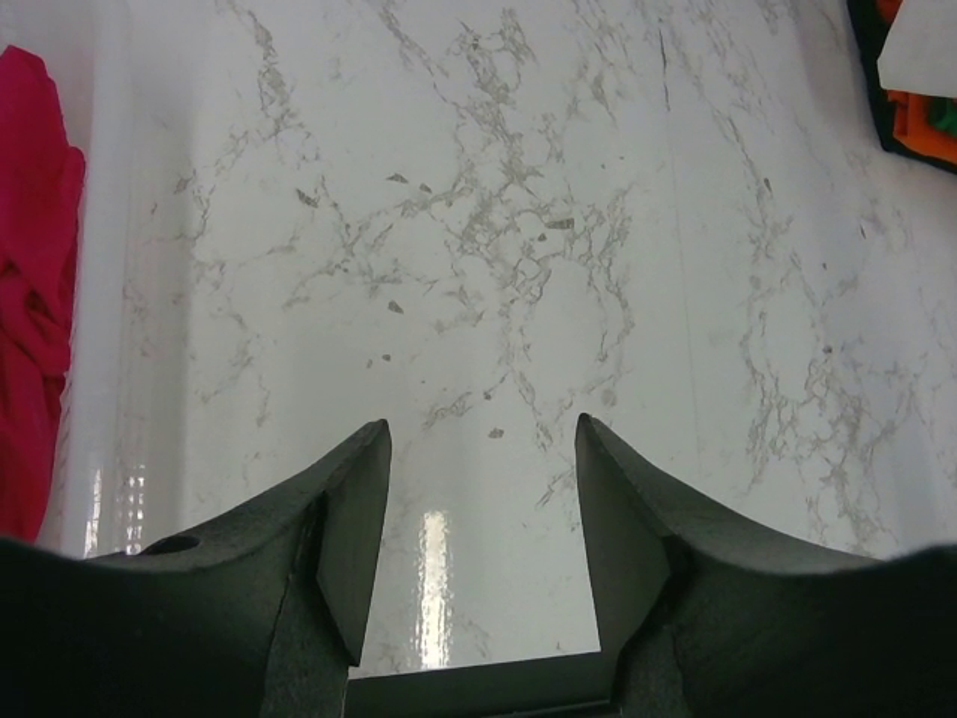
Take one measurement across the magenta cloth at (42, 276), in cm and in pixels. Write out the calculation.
True span ≈ 21.4 cm
Edge pixels: (42, 62), (42, 519)
Span in pixels = 519 - 62 = 457 px
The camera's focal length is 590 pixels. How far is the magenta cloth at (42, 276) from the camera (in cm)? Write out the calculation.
Distance from the camera = focal length · true span / span in pixels = 590 · 21.4 / 457 = 27.6 cm
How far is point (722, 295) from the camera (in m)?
0.489
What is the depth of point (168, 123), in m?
0.345
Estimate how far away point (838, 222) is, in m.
0.572
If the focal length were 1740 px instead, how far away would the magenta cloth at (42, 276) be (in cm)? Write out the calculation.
Distance from the camera = focal length · true span / span in pixels = 1740 · 21.4 / 457 = 81.5 cm
